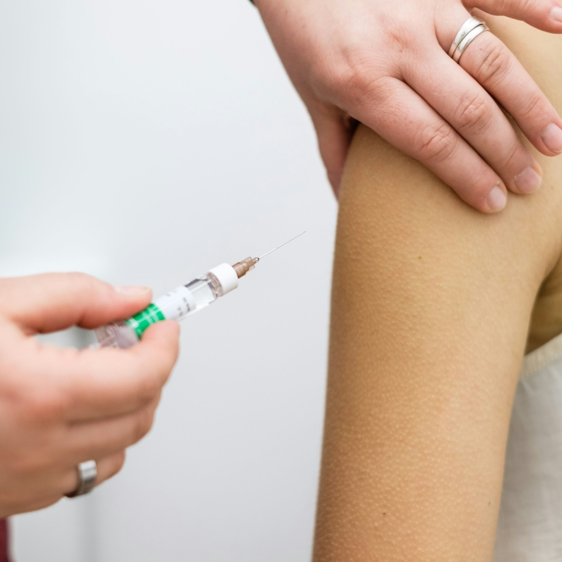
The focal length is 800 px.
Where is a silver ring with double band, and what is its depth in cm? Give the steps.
Position in the image: (466, 36)
Edges: (450, 56), (480, 19)
Apparent size = √((480 − 450)² + (56 − 19)²) = 48 px
Actual size ≈ 2.0 cm
Depth = focal length × actual size ÷ apparent size = 800 × 2.0 ÷ 48 = 33.3 cm
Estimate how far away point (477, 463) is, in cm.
32.5
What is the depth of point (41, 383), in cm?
27.4
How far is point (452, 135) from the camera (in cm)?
34.0
